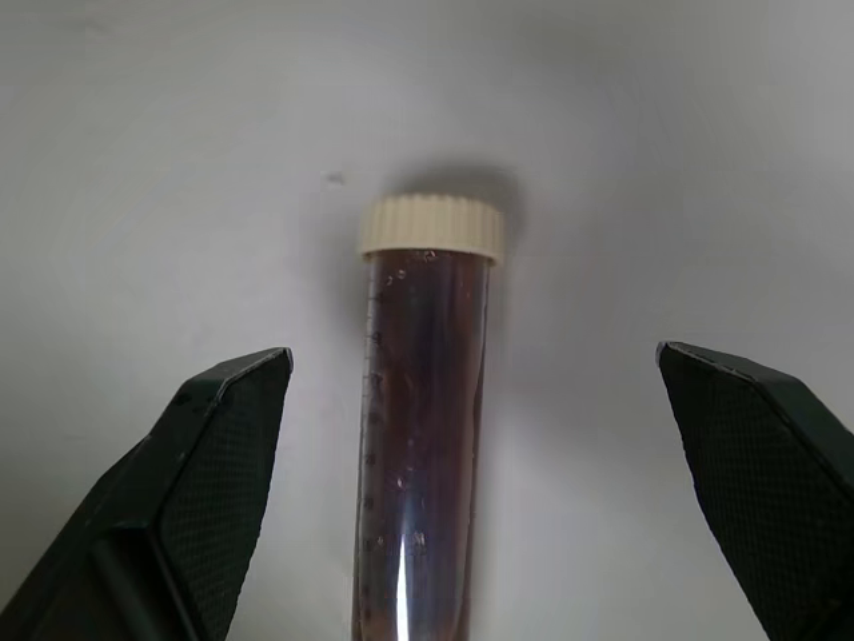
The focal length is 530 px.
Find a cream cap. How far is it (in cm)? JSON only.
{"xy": [449, 223], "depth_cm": 11.9}
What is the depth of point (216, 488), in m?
0.068
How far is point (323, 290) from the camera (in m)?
0.142
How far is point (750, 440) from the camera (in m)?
0.073
